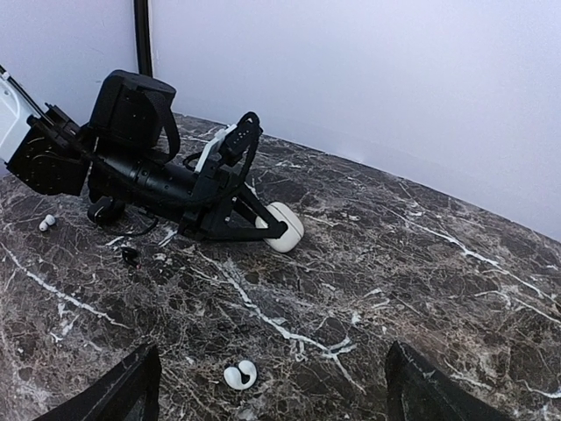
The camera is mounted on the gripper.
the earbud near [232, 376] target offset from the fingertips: Left: 3 cm, down: 12 cm and forward: 7 cm
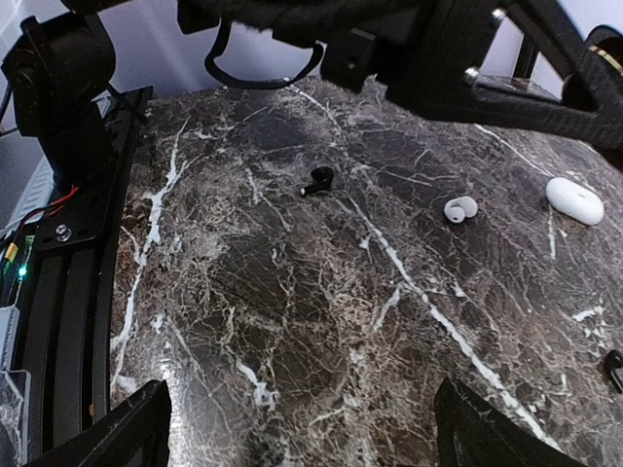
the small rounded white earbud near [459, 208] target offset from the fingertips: Right: 12 cm, up: 0 cm and forward: 16 cm
